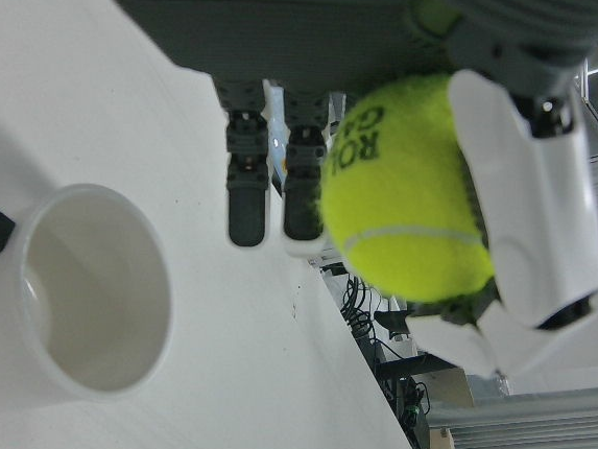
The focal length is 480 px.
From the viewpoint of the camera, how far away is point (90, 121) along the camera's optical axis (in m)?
0.35

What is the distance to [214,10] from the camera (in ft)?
0.27

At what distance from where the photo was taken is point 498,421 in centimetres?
209.7

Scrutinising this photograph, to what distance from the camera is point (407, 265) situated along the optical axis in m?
0.11

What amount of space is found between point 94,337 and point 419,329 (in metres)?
0.21

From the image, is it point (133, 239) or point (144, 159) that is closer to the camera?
point (133, 239)

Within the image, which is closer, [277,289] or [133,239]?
[133,239]

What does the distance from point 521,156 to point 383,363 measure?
3.852 ft

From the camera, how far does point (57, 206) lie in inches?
8.11

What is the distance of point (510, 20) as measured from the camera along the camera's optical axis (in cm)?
6.1

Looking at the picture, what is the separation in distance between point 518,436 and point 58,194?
233.1cm

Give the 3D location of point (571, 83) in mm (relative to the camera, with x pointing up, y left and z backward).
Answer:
(22, -42, -73)

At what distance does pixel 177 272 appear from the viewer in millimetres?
417

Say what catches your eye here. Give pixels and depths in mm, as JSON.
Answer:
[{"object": "ball", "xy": [407, 214], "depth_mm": 102}]

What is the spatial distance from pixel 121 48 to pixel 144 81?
33 mm

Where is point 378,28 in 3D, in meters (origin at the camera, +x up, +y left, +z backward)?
(0.034, -0.014, -0.084)

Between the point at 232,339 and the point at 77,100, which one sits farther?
the point at 232,339

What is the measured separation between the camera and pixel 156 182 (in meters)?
0.41
